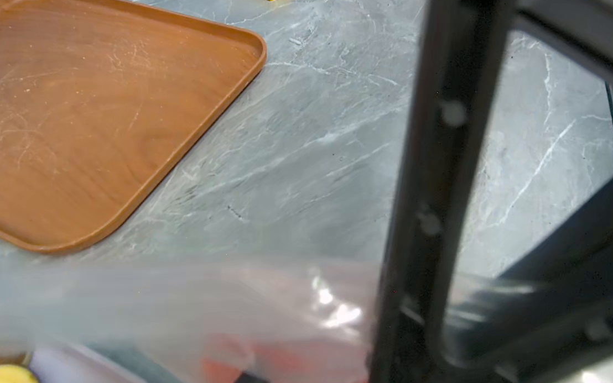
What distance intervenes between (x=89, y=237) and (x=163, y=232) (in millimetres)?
37

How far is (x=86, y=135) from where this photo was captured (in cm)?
29.6

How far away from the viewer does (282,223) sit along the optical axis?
9.25 inches

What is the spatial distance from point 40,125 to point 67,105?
2.2cm

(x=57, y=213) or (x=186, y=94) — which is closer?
(x=57, y=213)

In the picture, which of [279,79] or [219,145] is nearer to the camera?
[219,145]

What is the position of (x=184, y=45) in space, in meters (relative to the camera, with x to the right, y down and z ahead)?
(-0.107, -0.126, 0.354)

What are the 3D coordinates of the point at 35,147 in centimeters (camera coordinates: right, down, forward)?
(-18.4, -3.1, 29.5)

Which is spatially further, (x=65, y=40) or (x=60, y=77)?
(x=65, y=40)

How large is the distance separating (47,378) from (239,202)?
116 millimetres

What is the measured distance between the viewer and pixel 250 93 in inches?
12.25

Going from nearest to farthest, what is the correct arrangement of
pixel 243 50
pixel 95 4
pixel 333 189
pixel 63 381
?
pixel 63 381, pixel 333 189, pixel 243 50, pixel 95 4

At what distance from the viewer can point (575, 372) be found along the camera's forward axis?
50 mm

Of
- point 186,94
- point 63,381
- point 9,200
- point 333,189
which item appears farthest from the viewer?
point 186,94

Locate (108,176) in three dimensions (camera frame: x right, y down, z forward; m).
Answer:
(-0.126, -0.011, 0.271)

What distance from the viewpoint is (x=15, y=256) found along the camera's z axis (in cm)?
24.7

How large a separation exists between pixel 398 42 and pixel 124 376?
0.991ft

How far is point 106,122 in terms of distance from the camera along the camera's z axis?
0.994ft

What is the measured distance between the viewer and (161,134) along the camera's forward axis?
288mm

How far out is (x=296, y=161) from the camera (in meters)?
0.26

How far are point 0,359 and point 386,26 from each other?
343 millimetres

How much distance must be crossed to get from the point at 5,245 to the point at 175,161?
99 millimetres

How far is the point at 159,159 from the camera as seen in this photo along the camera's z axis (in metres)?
0.27
